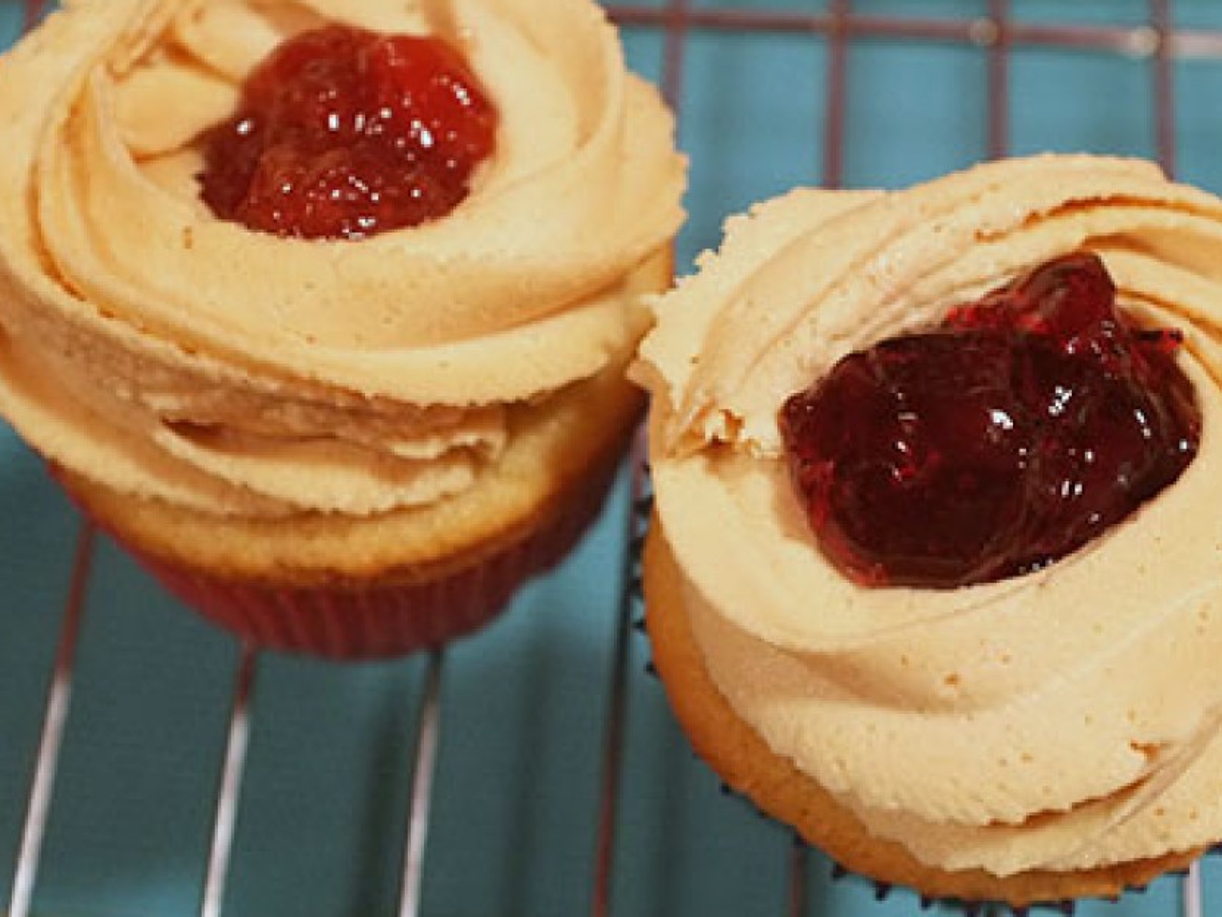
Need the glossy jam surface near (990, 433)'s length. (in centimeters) I'd guess 3.4 cm.
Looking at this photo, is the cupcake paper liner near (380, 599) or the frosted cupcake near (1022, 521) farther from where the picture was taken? The cupcake paper liner, by depth.
